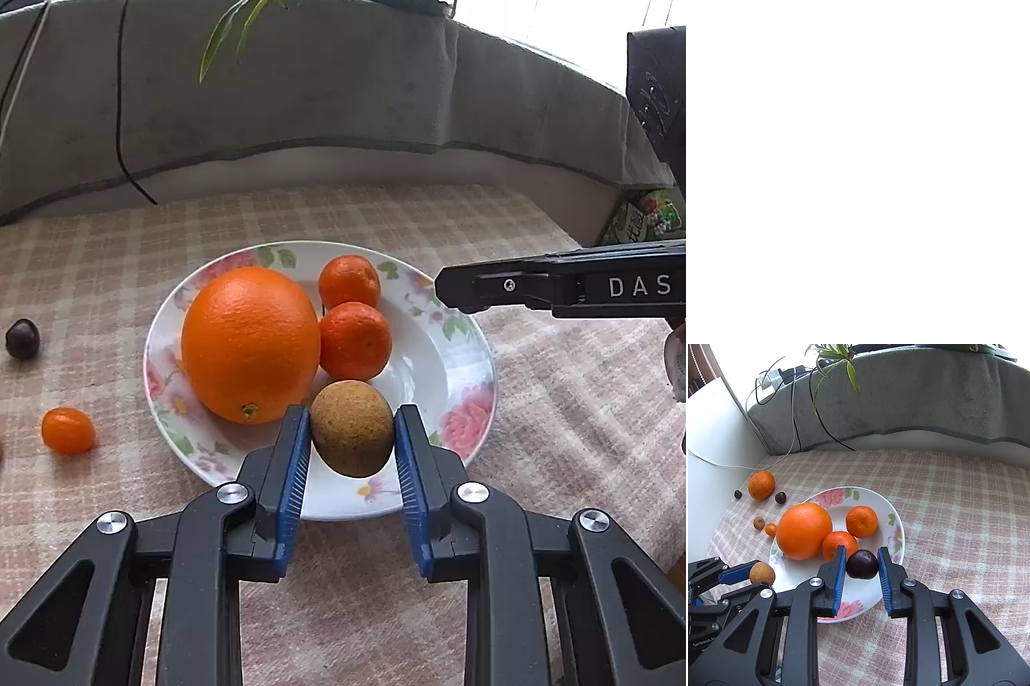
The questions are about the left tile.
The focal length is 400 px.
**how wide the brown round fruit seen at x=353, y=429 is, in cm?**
2.3

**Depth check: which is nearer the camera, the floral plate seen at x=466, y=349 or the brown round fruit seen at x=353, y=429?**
brown round fruit

